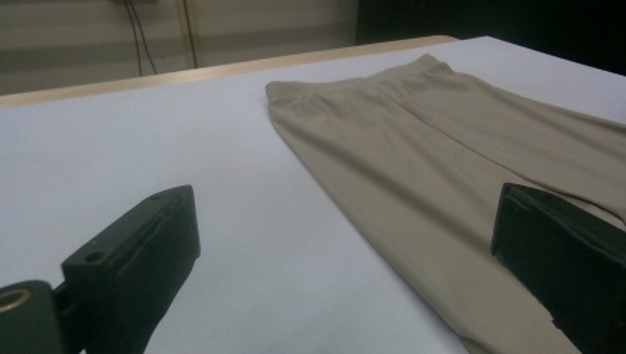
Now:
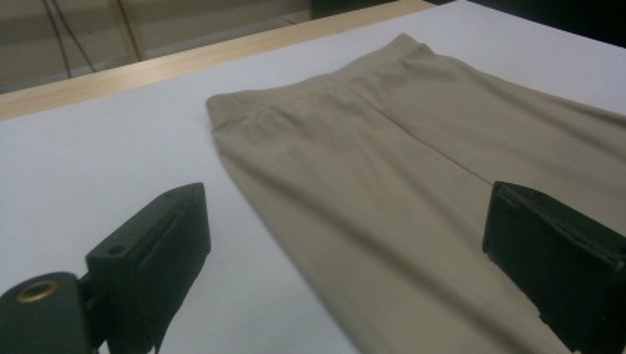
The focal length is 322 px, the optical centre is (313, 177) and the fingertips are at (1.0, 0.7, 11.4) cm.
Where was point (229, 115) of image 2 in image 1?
[282, 95]
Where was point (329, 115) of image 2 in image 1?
[359, 103]
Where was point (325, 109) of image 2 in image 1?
[356, 99]
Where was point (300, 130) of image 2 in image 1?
[335, 111]
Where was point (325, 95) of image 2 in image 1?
[357, 90]
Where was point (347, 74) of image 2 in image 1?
[377, 78]
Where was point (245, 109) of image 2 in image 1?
[295, 93]
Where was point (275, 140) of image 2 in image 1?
[315, 115]
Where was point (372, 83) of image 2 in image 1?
[396, 85]
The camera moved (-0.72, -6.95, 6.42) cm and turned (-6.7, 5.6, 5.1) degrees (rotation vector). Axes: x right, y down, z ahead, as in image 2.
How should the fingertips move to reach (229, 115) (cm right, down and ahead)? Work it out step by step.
Match in image 1: (282, 95)
Lens distortion: small
With the camera's turn undone = (282, 95) rotated by (6.7, -5.6, -5.1) degrees = (239, 57)
Shift in y = 57 - 115 = -58 px
Pixels from centre = 57 - 177 = -120 px
Depth = (focal length · move down - pixels from centre · move ahead) / shift = (322 · (-6.95) - (-120) · 6.42) / (-58) = (-2237.9 - (-770.4)) / (-58) = -1467.5 / (-58) = 25.3 cm
Right of the camera = (x - centre x) · depth / focal length = (229 - 313) · 25.3 / 322 = -6.6 cm
Down from the camera = (y - centre y) · depth / focal length = (115 - 177) · 25.3 / 322 = -4.9 cm
Offset = (right, down, depth) - fingertips = (-6.6, -4.9, 25.3) - (1.0, 0.7, 11.4) = (-7.6, -5.6, 13.9) cm
Would the fingertips close on that exact spot? no
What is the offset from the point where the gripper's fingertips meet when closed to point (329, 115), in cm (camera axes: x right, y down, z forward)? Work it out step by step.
Match in image 1: (359, 103)
Lens distortion: small
With the camera's turn undone = (359, 103) rotated by (6.7, -5.6, -5.1) degrees = (320, 60)
Shift in y = 60 - 115 = -55 px
Pixels from centre = 60 - 177 = -117 px
Depth = (focal length · move down - pixels from centre · move ahead) / shift = (322 · (-6.95) - (-117) · 6.42) / (-55) = (-2237.9 - (-751.14)) / (-55) = -1486.76 / (-55) = 27.0 cm
Right of the camera = (x - centre x) · depth / focal length = (329 - 313) · 27.0 / 322 = 1.3 cm
Down from the camera = (y - centre y) · depth / focal length = (115 - 177) · 27.0 / 322 = -5.2 cm
Offset = (right, down, depth) - fingertips = (1.3, -5.2, 27.0) - (1.0, 0.7, 11.4) = (0.3, -5.9, 15.6) cm
Would the fingertips close on that exact spot? no
